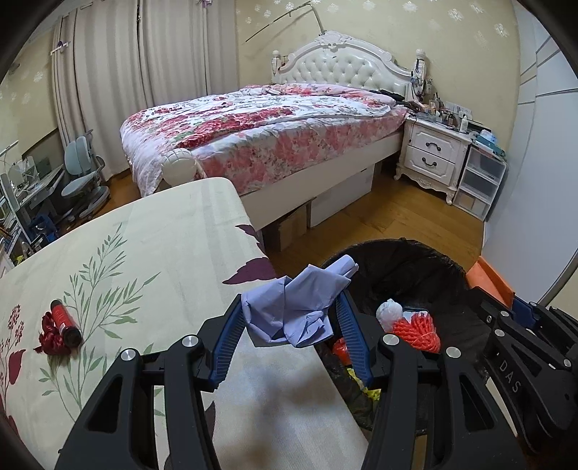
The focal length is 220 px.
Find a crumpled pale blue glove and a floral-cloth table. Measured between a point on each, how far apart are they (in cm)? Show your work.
Crumpled pale blue glove: pixel (294, 312), depth ≈ 10.4 cm
Floral-cloth table: pixel (162, 260), depth ≈ 20.4 cm
Gap in the image plane ≈ 13.6 cm
Depth gap = 20.4 - 10.4 = 10.0 cm
Total distance = sqrt(gap in the image plane^2 + depth gap^2) = sqrt(13.6^2 + 10.0^2) = 16.9 cm
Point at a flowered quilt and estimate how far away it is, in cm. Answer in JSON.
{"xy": [260, 122], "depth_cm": 66.8}
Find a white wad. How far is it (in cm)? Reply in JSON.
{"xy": [388, 312], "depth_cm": 31.3}
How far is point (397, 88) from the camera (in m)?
1.46
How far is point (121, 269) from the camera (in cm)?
19.4
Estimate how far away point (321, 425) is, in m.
0.10
